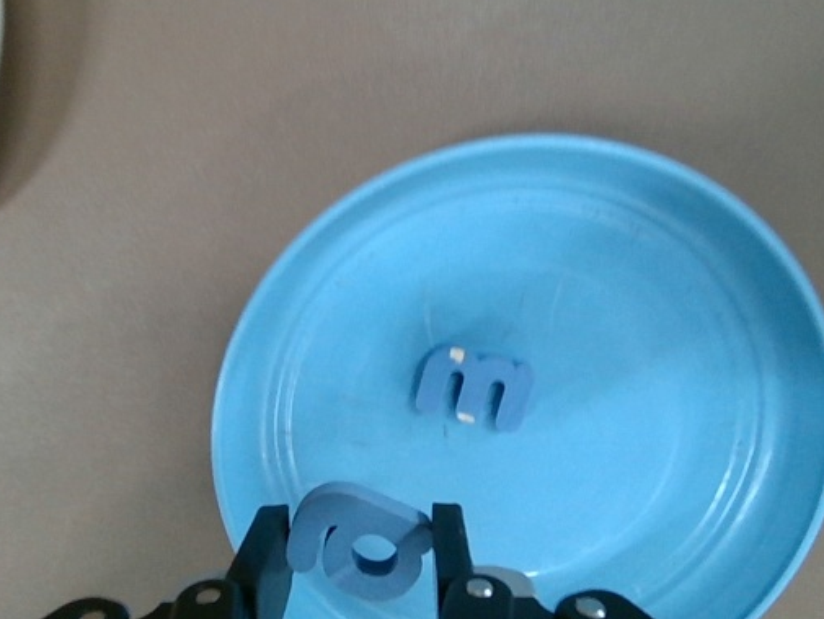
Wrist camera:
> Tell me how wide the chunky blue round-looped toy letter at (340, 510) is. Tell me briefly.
About 3.2 centimetres, judging by the image.
